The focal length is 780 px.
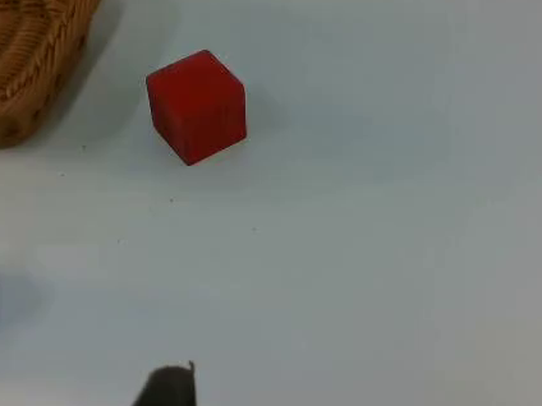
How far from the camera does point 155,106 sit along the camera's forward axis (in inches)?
20.72

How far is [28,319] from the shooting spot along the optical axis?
1.483 feet

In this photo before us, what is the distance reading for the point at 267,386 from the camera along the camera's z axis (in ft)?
1.39

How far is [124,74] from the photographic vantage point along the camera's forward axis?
23.32 inches

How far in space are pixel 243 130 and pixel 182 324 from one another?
0.507ft

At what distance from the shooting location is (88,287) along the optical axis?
466 mm

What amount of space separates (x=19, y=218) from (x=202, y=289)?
5.28 inches

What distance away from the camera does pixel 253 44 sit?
614mm

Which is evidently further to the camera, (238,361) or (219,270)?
(219,270)

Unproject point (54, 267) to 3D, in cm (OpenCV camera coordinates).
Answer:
(-13.4, 4.0, 47.6)

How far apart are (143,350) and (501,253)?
22.2 centimetres

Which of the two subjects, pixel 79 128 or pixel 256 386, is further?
pixel 79 128

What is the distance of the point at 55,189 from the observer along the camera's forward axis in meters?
0.52

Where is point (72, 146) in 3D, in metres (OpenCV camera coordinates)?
(-0.140, -0.040, 0.544)

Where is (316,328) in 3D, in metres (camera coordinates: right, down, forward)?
(0.026, 0.072, 0.448)

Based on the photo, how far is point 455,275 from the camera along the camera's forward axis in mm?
472

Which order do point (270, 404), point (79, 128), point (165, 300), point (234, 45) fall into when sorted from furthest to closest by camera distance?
point (234, 45) → point (79, 128) → point (165, 300) → point (270, 404)

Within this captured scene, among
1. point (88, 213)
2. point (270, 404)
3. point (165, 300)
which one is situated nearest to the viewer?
point (270, 404)

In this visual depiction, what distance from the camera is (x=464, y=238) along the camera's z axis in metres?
0.49

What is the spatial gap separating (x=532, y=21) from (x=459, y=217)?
0.709 feet

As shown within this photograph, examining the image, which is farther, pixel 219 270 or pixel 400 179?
pixel 400 179

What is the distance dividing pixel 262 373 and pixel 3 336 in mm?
152

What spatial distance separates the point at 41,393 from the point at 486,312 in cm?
25.4
